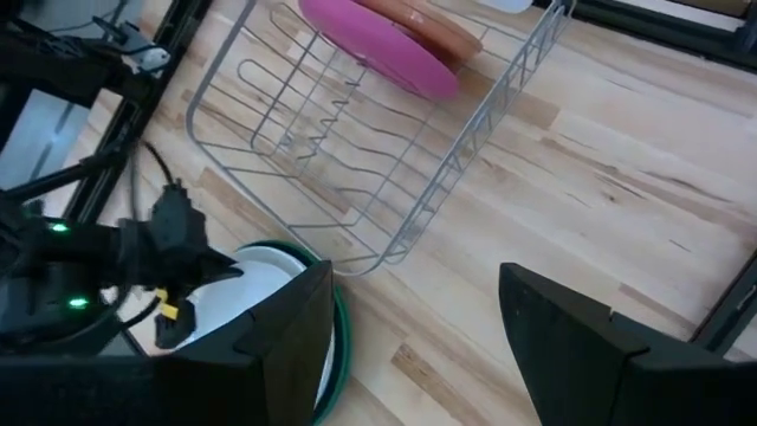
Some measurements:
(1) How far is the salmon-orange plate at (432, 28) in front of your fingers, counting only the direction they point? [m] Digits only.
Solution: 0.284
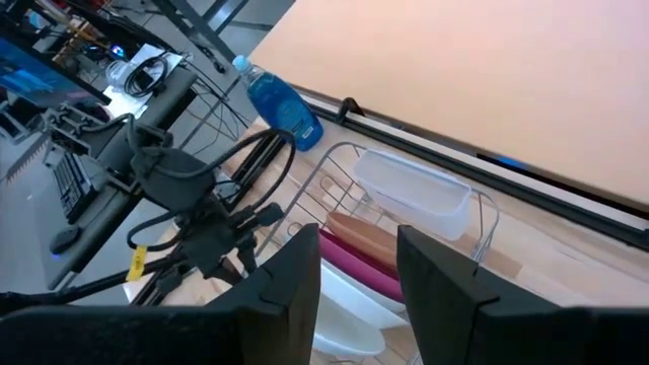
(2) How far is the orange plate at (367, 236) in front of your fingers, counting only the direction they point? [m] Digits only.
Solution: 0.340
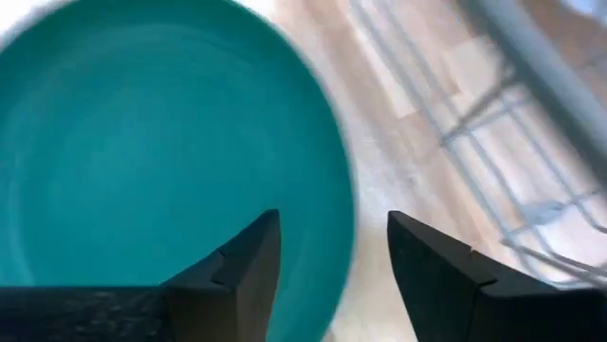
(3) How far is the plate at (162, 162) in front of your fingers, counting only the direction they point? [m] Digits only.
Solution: 0.093
